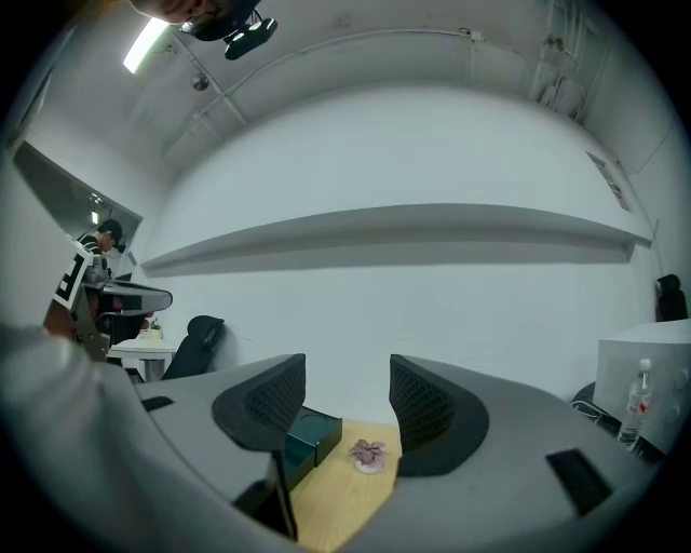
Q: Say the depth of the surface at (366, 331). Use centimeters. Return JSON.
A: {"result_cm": 58.0}
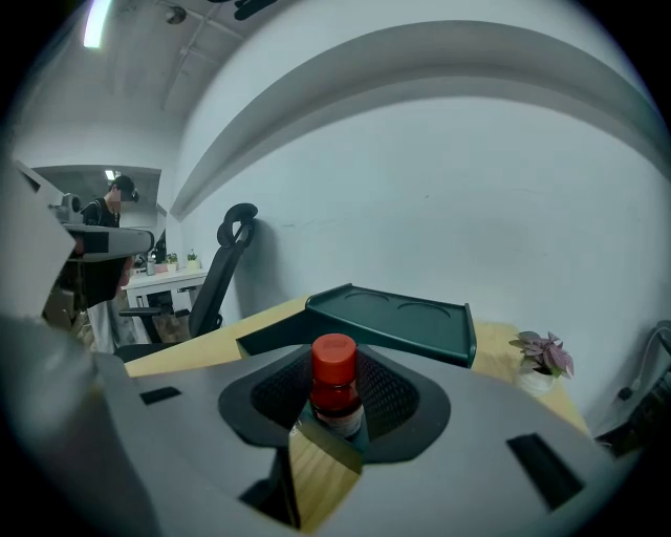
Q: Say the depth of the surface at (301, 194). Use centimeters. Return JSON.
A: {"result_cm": 52.0}
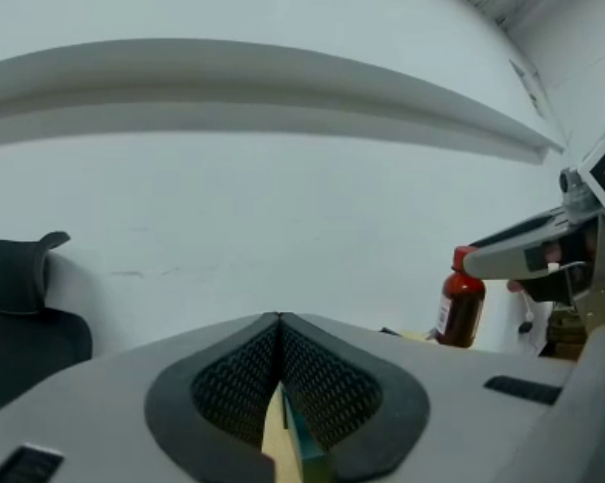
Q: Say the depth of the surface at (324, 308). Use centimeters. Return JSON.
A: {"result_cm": 60.0}
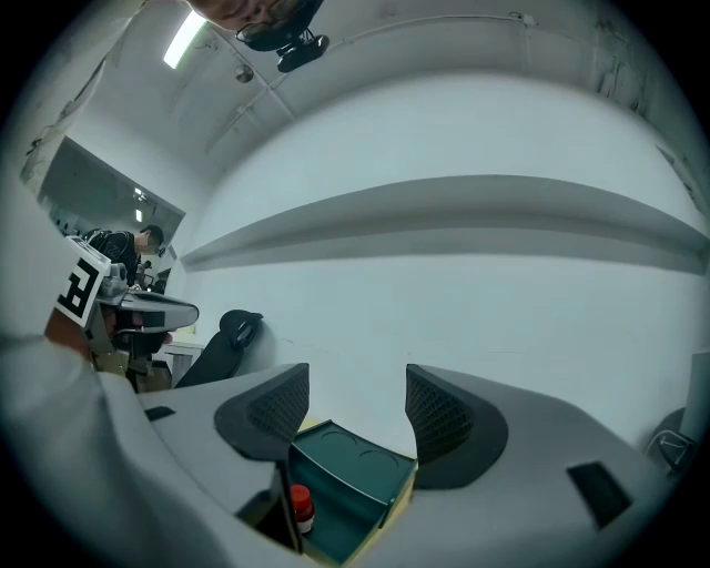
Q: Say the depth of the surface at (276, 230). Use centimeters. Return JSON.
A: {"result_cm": 79.8}
